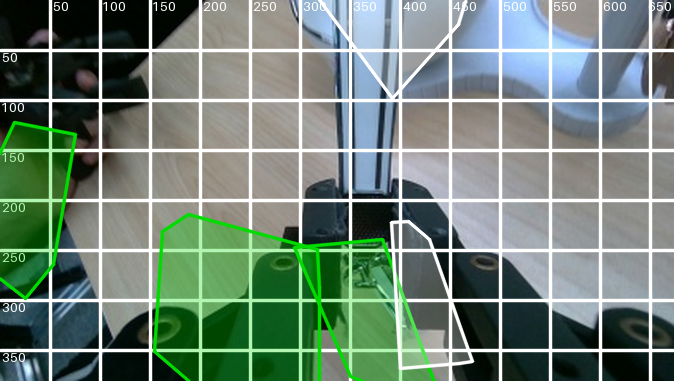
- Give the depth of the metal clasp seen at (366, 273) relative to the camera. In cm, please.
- 10.2 centimeters
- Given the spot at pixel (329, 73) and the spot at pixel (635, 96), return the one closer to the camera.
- the spot at pixel (635, 96)
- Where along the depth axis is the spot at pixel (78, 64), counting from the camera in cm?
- 32.4 centimeters
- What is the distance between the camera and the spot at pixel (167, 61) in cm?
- 40.2 centimeters
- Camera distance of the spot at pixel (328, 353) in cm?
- 20.4 centimeters
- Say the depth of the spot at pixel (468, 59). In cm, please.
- 24.0 centimeters
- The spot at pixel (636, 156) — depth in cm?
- 19.0 centimeters
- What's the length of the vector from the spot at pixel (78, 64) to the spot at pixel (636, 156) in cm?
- 44.3 centimeters
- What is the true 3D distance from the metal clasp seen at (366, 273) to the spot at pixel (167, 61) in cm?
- 40.4 centimeters
